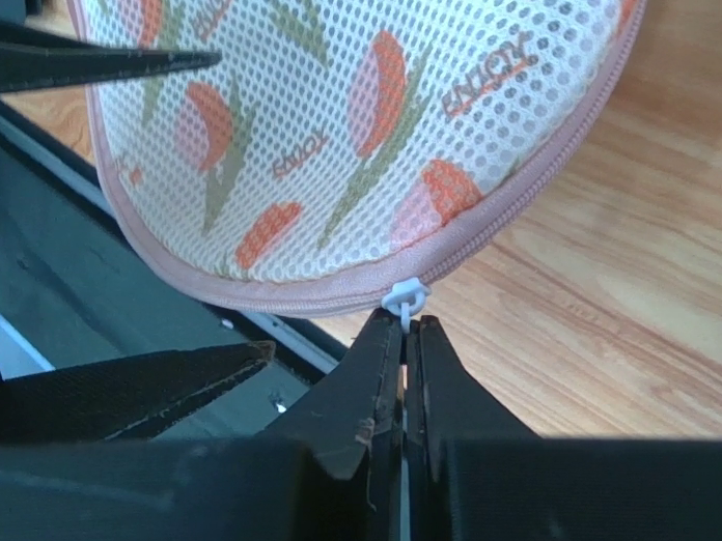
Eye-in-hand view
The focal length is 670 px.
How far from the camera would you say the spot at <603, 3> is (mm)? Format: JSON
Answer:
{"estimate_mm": 118}
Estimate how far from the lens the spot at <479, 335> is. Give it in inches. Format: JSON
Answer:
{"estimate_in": 8.3}
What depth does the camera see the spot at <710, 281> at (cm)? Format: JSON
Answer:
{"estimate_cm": 16.0}
